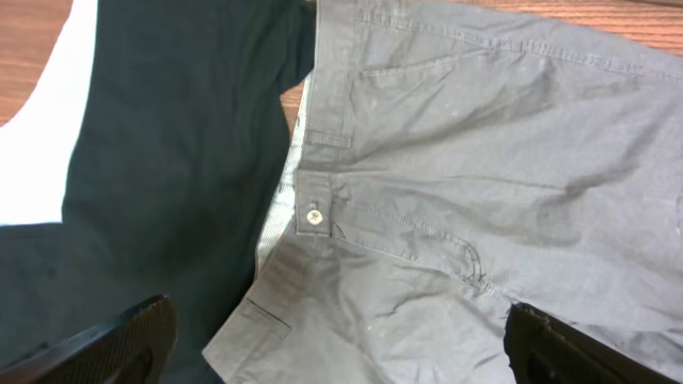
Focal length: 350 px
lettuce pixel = No lettuce in this image.
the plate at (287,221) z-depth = Plate not found.
